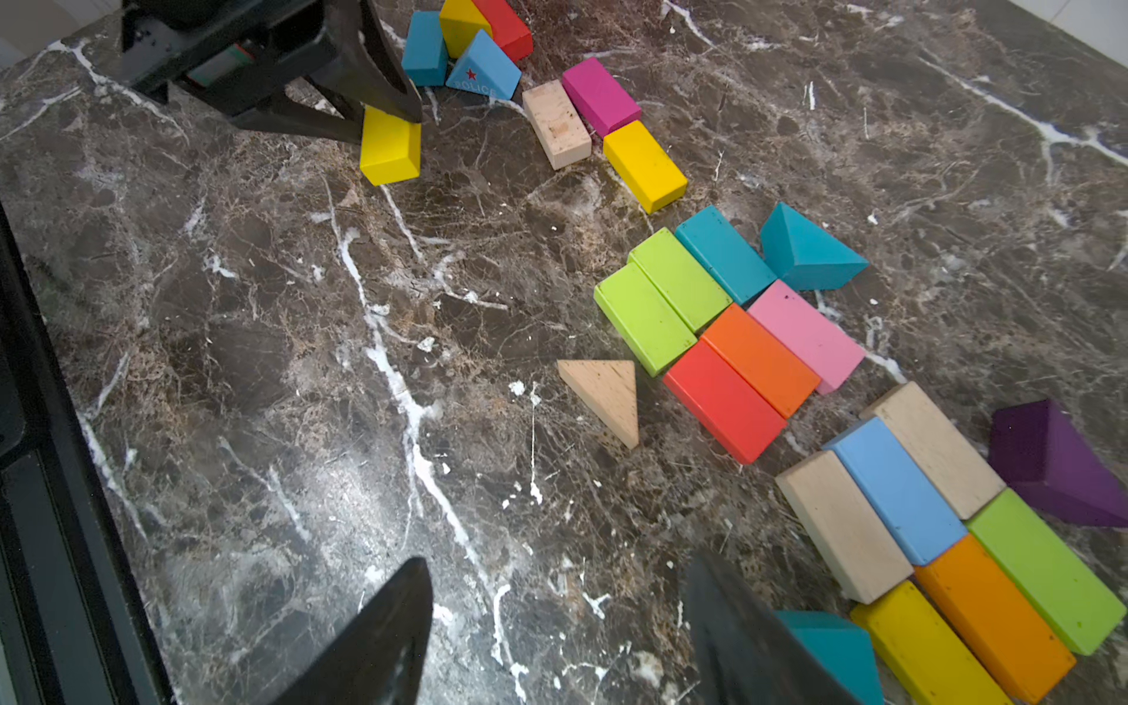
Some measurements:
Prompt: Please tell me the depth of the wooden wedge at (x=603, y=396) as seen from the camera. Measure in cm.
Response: Roughly 20.1cm from the viewpoint.

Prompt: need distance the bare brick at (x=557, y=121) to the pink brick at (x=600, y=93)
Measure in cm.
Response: Estimated: 3.8cm.

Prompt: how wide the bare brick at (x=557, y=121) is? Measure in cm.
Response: About 3.3cm across.

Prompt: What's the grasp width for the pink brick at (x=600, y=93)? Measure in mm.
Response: 33mm

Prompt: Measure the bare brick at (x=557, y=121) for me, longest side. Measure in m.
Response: 0.064m or so.

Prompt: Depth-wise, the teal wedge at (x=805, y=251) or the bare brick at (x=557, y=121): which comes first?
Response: The teal wedge is nearer the lens.

